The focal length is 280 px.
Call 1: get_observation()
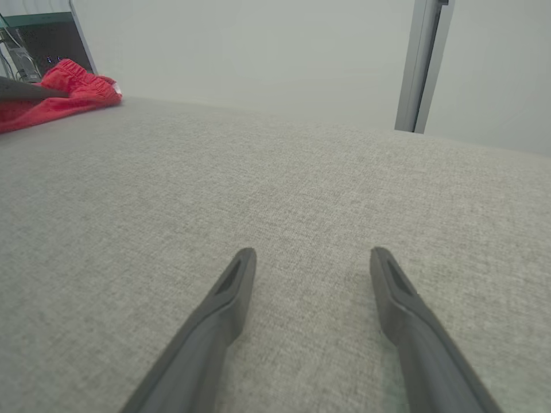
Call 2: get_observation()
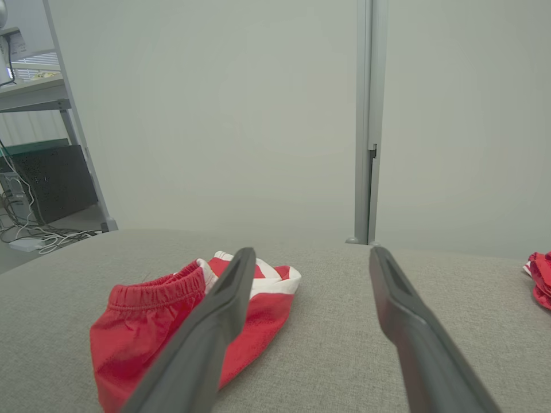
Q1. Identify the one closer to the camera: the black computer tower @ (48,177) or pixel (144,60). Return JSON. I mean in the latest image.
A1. {"value": "pixel (144,60)"}

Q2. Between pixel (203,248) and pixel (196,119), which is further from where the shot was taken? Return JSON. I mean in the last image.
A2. {"value": "pixel (196,119)"}

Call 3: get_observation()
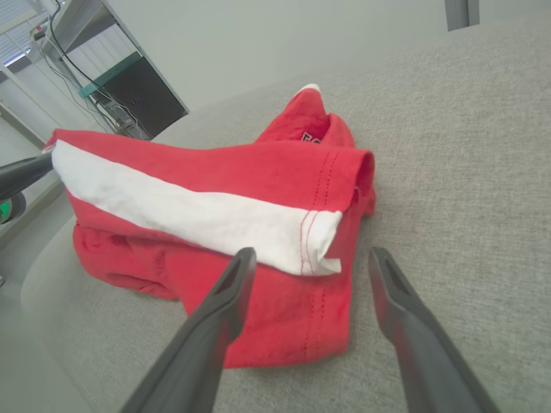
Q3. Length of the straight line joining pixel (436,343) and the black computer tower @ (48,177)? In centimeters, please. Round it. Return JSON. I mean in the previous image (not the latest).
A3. {"value_cm": 245}

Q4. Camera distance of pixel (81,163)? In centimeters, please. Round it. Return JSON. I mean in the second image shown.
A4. {"value_cm": 237}

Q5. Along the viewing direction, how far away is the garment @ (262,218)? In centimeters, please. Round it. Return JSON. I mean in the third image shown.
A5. {"value_cm": 14}

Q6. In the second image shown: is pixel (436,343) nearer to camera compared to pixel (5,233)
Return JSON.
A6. {"value": true}

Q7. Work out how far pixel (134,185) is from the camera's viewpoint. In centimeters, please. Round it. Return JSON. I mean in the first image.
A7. {"value_cm": 18}

